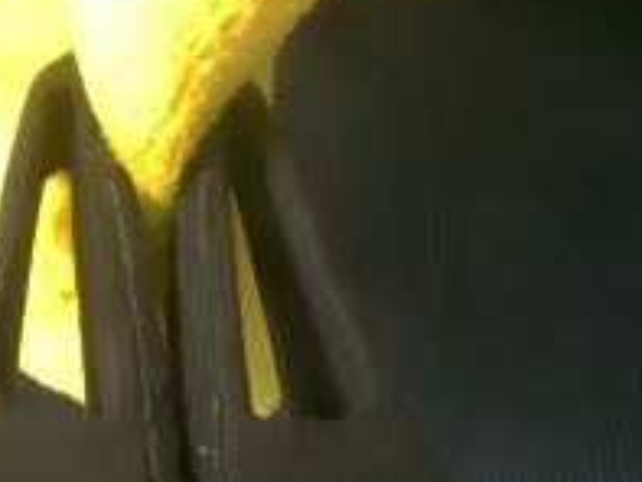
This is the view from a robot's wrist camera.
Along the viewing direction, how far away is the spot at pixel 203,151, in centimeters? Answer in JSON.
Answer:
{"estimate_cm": 10.8}
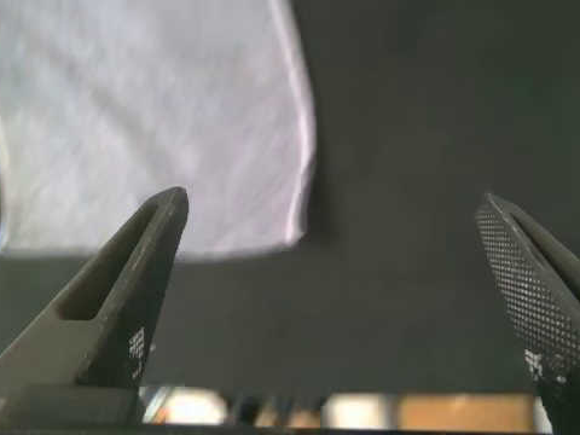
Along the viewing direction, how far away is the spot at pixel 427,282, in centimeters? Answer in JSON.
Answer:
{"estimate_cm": 32.1}
